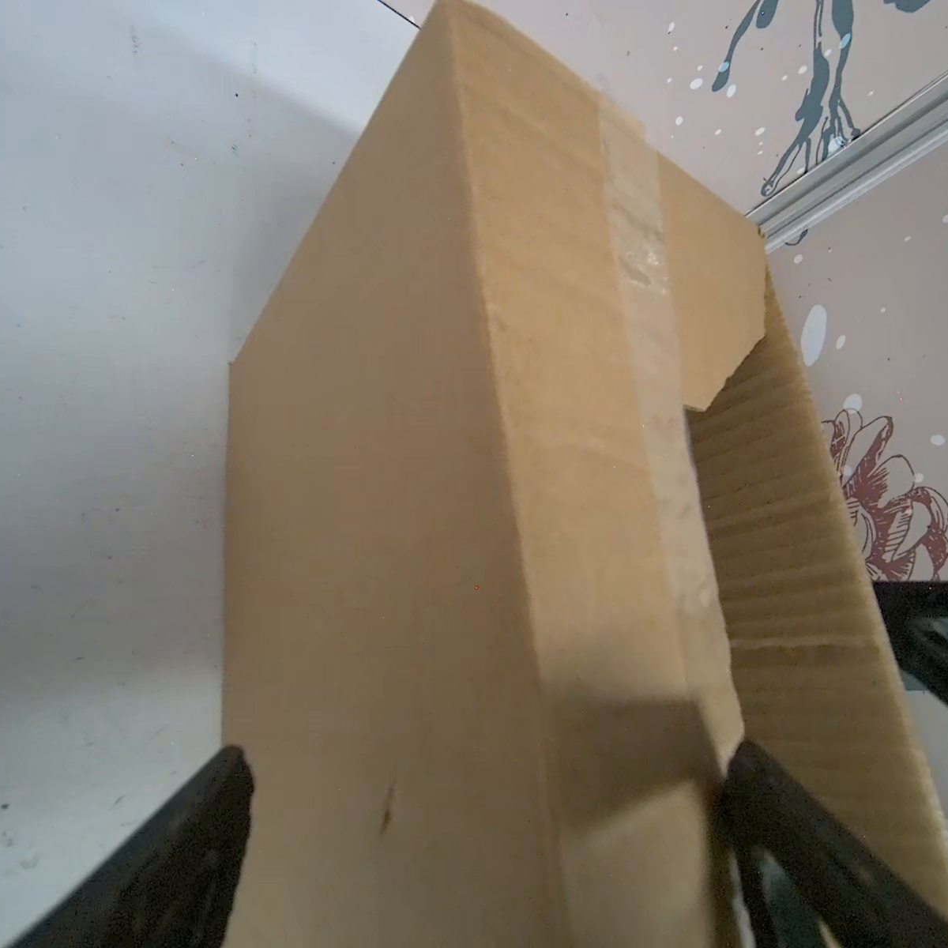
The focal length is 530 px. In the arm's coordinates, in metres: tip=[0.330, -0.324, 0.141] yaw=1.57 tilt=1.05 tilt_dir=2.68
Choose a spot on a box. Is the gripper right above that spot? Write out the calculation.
Box: at (524, 676)
Where the gripper would land: (478, 769)
Error right in the picture ≈ -0.011 m (as if seen from straight overhead; perspective puts the point's pixel right of the landing spot)
Error up in the picture ≈ 0.013 m
Picture right, in the arm's axes = (cos(yaw), sin(yaw)) = (cos(1.57), sin(1.57)) = (0.001, 1.000)
Picture up, in the arm's axes = (-sin(yaw), cos(yaw)) = (-1.000, 0.001)
Move = error right × picture right + error up × picture up = -0.011 × (0.001, 1.000) + 0.013 × (-1.000, 0.001) = (-0.013, -0.011) m
Goal = tip + move = (0.330, -0.324) + (-0.013, -0.011) = (0.317, -0.335) m
Length of the move = √((-0.013)² + (-0.011)²) = 0.017 m
Lined up (within 0.02 m)? 0.017 < 0.02, so yes
